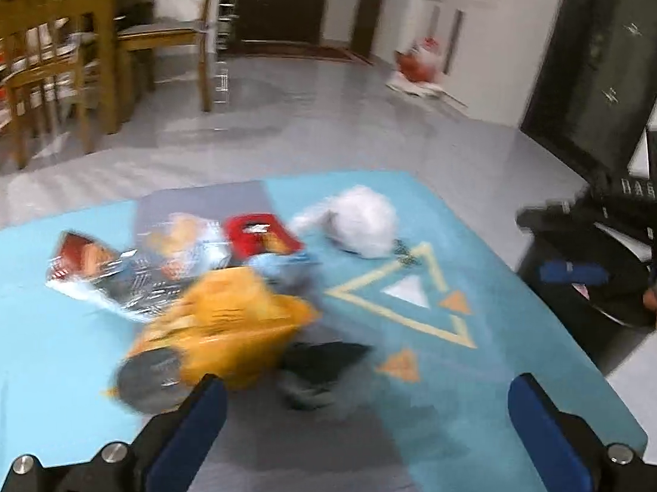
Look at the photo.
### Which way along the image's horizontal axis does the yellow bag near (226, 330) need to go to meet the crumpled white bag near (363, 222)? Reply with left or right.
right

### Is the width of the red packet too great for fingers that open to 9.4 cm? Return a boolean.
false

### To get the red packet over to the crumpled white bag near (363, 222), would it have to go right or left in the image?
right

### Which is it for the yellow bag near (226, 330) to reach the crumpled white bag near (363, 222): farther from the camera, or closer to it?
farther

### The yellow bag near (226, 330) is where the red packet needs to go. Does it have to move closer to the camera or farther from the camera?
closer

### Using the yellow bag near (226, 330) as the anchor, which vertical direction in the image is the red packet? Answer up or down.
up

